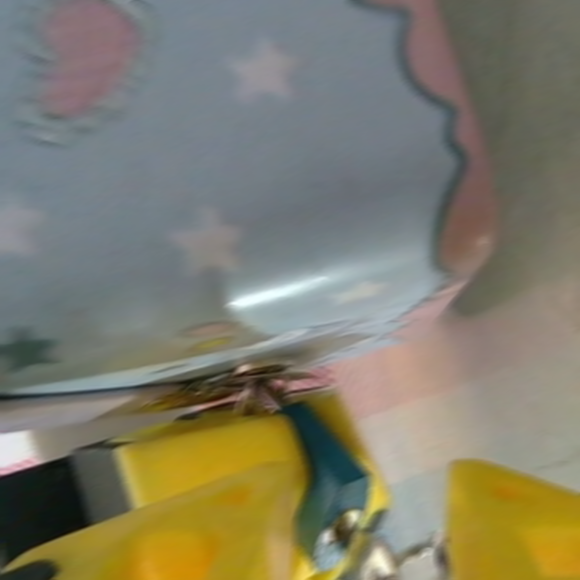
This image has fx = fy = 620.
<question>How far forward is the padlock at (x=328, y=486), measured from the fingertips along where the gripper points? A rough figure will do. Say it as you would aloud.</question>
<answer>two centimetres</answer>
